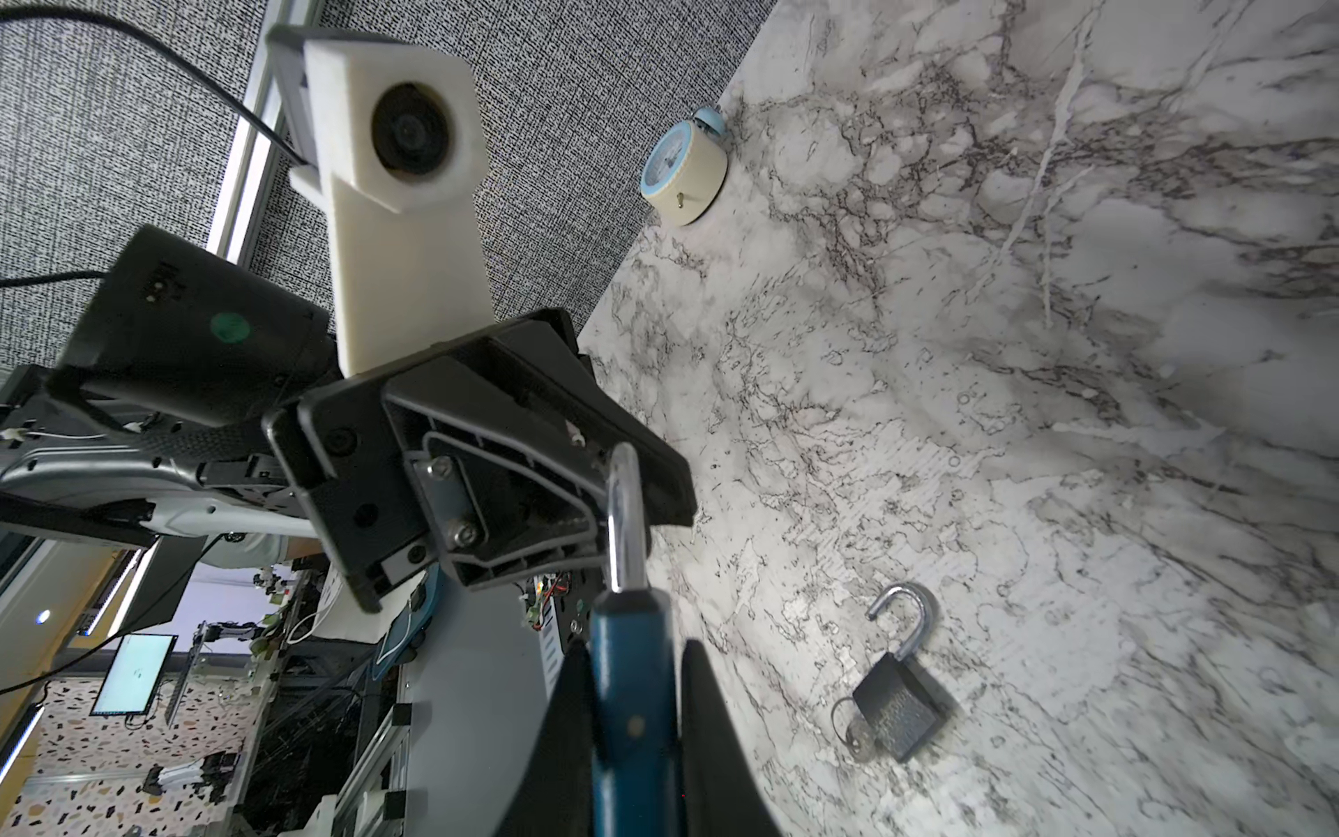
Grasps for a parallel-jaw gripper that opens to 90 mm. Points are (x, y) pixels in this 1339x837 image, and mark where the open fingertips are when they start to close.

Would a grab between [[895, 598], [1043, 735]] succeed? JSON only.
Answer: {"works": false, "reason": "misses"}

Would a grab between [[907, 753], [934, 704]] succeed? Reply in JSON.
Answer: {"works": false, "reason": "too_narrow"}

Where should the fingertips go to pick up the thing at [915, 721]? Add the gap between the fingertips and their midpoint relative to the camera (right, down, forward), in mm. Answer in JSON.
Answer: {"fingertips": [[847, 641], [969, 785]], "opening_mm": 67, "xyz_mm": [117, 133, 218]}

